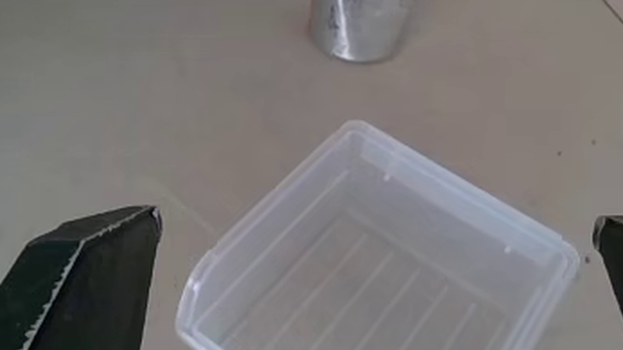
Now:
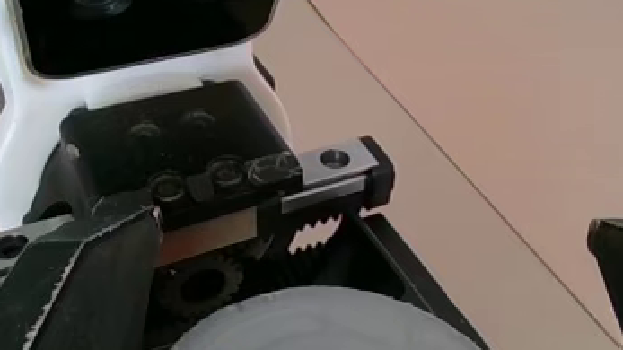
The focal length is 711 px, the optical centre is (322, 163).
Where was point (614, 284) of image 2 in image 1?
on the gripper
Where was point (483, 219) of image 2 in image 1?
out of view
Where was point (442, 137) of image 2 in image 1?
out of view
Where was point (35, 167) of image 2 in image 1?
out of view
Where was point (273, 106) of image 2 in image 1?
out of view
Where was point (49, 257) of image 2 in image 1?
on the gripper
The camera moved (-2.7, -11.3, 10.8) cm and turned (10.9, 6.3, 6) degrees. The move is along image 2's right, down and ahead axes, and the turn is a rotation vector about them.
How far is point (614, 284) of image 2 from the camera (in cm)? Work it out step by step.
In image 1: it moves with the camera, so can't triangulate
Depth: about 9.8 cm
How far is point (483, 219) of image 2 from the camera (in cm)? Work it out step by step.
In image 1: out of view, so can't triangulate
Depth: about 43.5 cm
